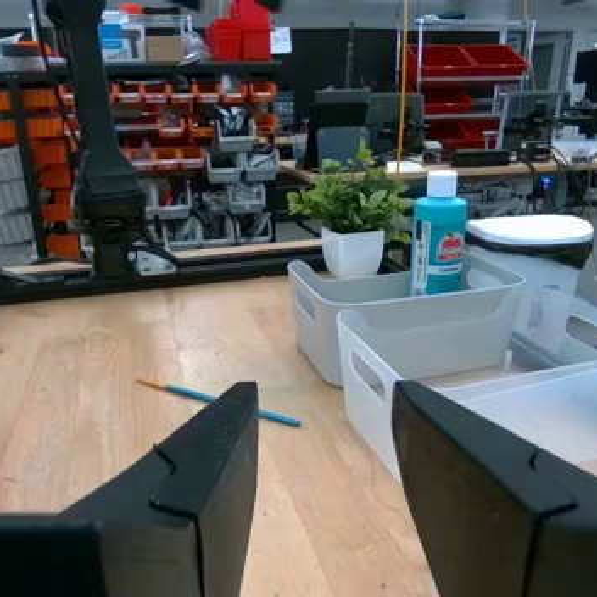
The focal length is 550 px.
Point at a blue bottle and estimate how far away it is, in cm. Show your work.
Location: (440, 228)
Edges: (412, 232), (463, 234)
Span in the image = √((463 - 412)² + (234 - 232)²) = 51 px
True span ≈ 4.8 cm
Depth = focal length · true span / span in the image = 550 · 4.8 / 51 = 51.8 cm
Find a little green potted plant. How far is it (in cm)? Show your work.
Location: (357, 202)
Edges: (321, 174), (382, 245)
Span in the image = √((382 - 321)² + (245 - 174)²) = 94 px
True span ≈ 12.4 cm
Depth = focal length · true span / span in the image = 550 · 12.4 / 94 = 72.6 cm
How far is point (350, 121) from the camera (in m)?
2.48
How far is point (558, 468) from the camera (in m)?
0.07
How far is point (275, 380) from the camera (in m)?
0.50
